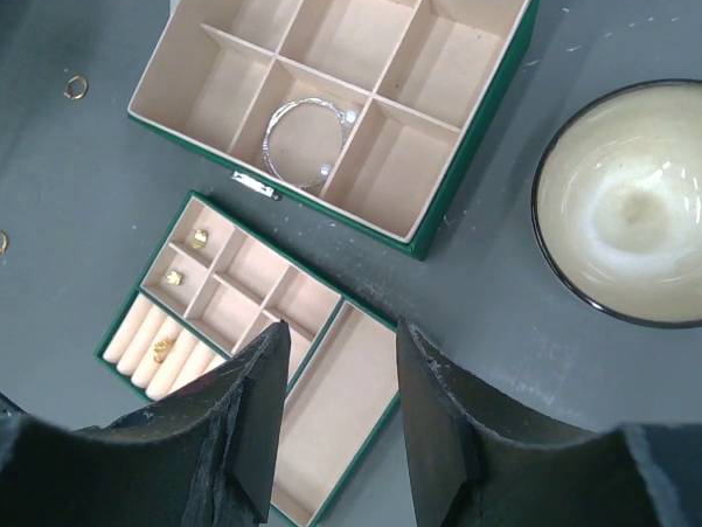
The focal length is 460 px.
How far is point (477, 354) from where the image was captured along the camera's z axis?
0.310 m

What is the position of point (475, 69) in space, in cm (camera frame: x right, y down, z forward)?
(8.8, -13.6, 32.1)

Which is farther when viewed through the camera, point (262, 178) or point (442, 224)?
point (442, 224)

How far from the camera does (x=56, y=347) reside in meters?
0.397

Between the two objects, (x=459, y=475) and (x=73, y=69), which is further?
(x=73, y=69)

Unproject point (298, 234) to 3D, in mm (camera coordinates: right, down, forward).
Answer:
(-40, -22, 350)

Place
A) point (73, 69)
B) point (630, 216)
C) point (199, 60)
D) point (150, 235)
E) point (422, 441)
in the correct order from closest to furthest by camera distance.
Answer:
point (422, 441) < point (630, 216) < point (199, 60) < point (150, 235) < point (73, 69)

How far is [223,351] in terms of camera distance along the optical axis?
1.096ft

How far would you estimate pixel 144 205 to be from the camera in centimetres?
38.7

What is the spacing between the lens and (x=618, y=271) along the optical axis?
27.9 cm

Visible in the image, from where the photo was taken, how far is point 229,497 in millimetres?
74

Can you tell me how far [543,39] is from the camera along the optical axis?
317mm

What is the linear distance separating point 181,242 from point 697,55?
383 mm

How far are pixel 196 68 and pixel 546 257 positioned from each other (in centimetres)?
29.4

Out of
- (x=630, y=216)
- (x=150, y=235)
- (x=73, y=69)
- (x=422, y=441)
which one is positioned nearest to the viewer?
(x=422, y=441)

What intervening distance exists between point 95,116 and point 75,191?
69 millimetres

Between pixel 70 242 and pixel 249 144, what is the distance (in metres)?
0.195

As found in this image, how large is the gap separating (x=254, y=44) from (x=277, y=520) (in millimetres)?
366

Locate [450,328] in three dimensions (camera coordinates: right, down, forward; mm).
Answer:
(69, 45, 316)

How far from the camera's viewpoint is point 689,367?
0.278 m

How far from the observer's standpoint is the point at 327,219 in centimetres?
34.5

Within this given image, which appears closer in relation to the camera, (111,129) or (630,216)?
(630,216)

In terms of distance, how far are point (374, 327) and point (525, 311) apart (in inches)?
4.04
